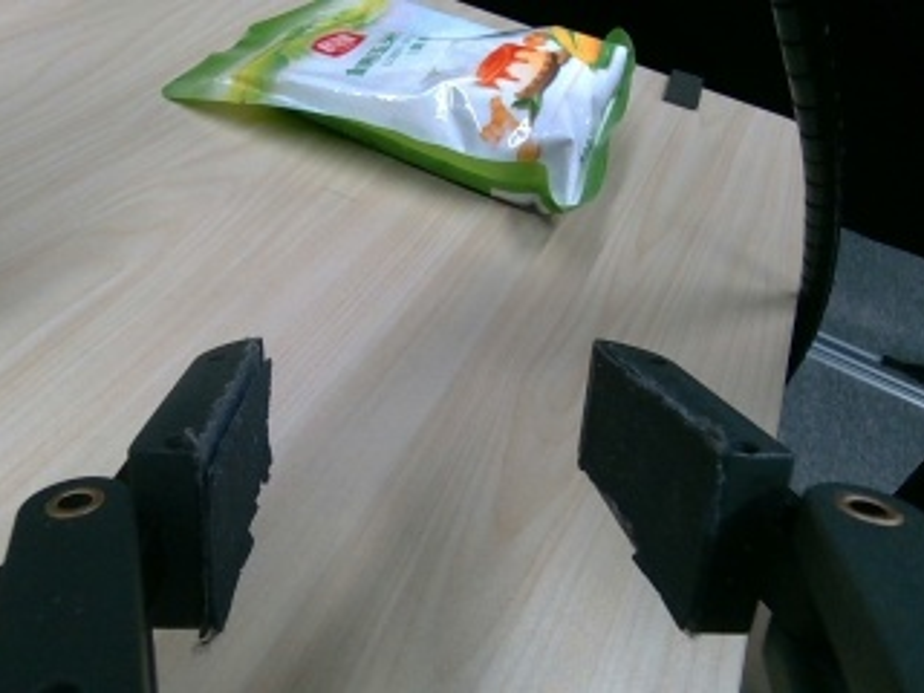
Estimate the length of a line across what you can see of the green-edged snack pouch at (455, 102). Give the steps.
Actual size ≈ 20.6 cm
Endpoints: (195, 67), (612, 124)
Size in pixels = sqrt((612 - 195)^2 + (124 - 67)^2) = 421 px
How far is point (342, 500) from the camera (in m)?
0.182
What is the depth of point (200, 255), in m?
0.240
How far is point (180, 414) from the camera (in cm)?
7.9
